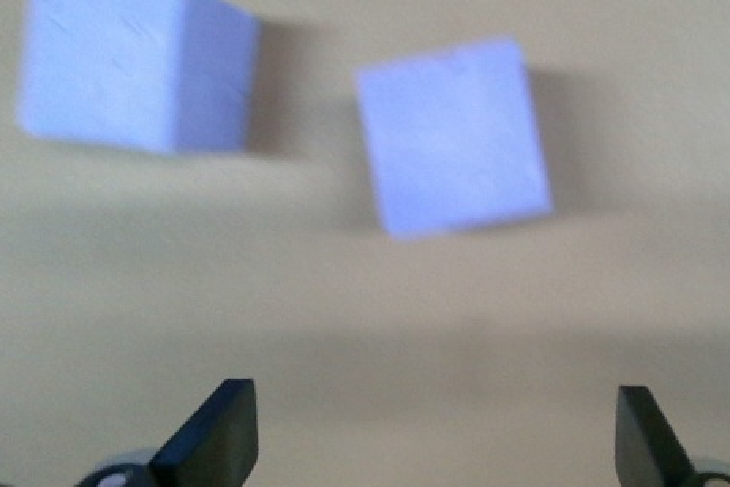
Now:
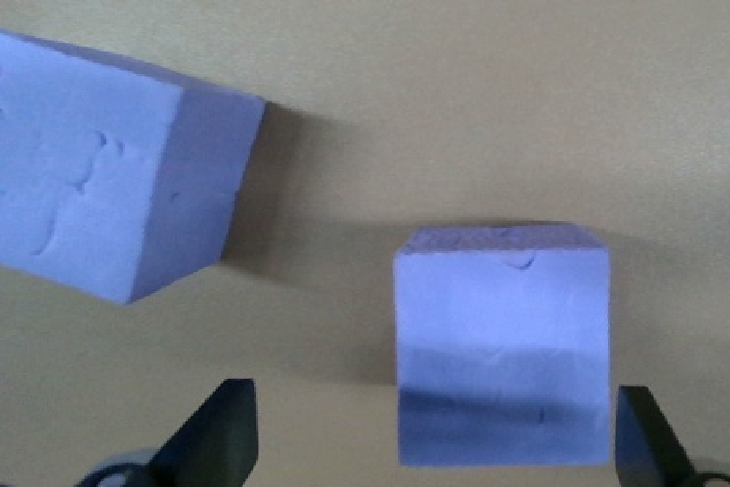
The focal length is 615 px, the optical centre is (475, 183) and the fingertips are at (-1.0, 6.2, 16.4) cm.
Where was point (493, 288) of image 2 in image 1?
[438, 91]
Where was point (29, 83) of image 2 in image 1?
out of view
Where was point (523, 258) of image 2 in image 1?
[457, 62]
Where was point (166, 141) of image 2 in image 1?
[183, 28]
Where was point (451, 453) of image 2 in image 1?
[427, 216]
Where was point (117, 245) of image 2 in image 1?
[153, 105]
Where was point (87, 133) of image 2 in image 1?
[121, 29]
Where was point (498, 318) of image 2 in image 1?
[445, 111]
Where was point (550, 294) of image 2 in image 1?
[482, 86]
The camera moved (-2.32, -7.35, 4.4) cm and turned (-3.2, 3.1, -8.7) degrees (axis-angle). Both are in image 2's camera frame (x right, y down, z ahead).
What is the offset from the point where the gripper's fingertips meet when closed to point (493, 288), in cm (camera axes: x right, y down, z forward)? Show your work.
Same point in image 1: (438, 91)
Lens distortion: small
Without the rotation = (438, 91) rotated by (3.2, -3.1, 8.7) degrees = (421, 48)
Disparity in y = 48 − 288 = -240 px
Pixels from centre = 48 − 183 = -135 px
Depth = (focal length × move down − pixels from centre × move ahead) ÷ disparity = (615 × (-7.35) − (-135) × 4.4) ÷ (-240) = (-4520.25 − (-594)) ÷ (-240) = -3926.25 ÷ (-240) = 16.4 cm
Right of the camera = (x − centre x) × depth ÷ focal length = (493 − 475) × 16.4 ÷ 615 = 0.5 cm
Down from the camera = (y − centre y) × depth ÷ focal length = (288 − 183) × 16.4 ÷ 615 = 2.8 cm
From the fingertips = (right, down, depth) − fingertips = (0.5, 2.8, 16.4) − (-1.0, 6.2, 16.4) = (1.5, -3.4, 0.0) cm
Would the fingertips close on that exact spot? no
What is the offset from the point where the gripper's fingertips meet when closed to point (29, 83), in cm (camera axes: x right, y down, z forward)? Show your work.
Same point in image 1: out of view, so can't triangulate
Depth ≈ 16.0 cm
Right of the camera ≈ -11.8 cm
Down from the camera ≈ -2.7 cm
From the fingertips = (right, down, depth) − fingertips = (-11.8, -2.7, 16.0) − (-1.0, 6.2, 16.4) = (-10.8, -8.9, -0.4) cm
Would the fingertips close on that exact spot? no
